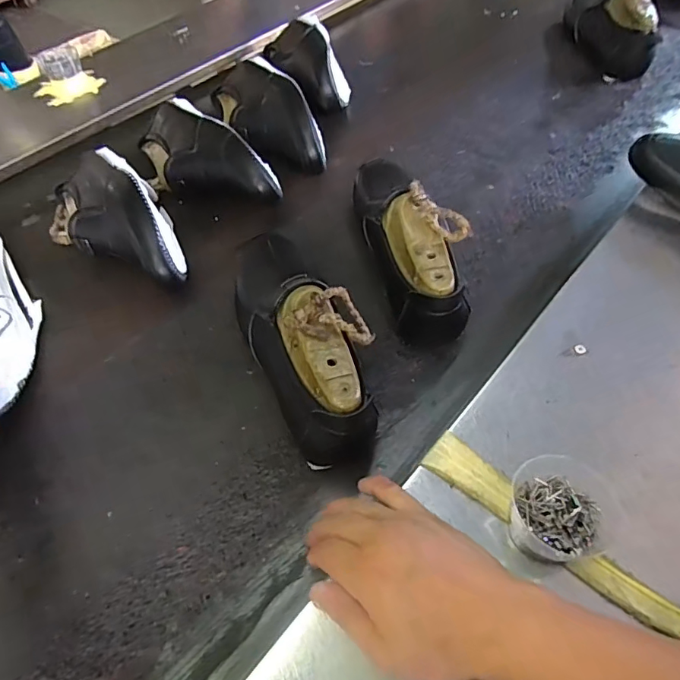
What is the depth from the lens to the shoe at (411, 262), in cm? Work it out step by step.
Edges: (380, 158), (446, 342)
Physical size parallel to the image plane ~ 20.7 cm
Size in the image = sqrt((446 - 380)**2 + (342 - 158)**2) = 195 px
Focal length ~ 490 px
Distance from the camera = focal length * physical size / size in the image = 490 * 20.7 / 195 = 52.0 cm
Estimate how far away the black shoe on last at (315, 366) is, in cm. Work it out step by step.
Edges: (255, 237), (358, 456)
Physical size parallel to the image plane ~ 22.1 cm
Size in the image = sqrt((358 - 255)**2 + (456 - 237)**2) = 242 px
Distance from the camera = focal length * physical size / size in the image = 490 * 22.1 / 242 = 44.7 cm
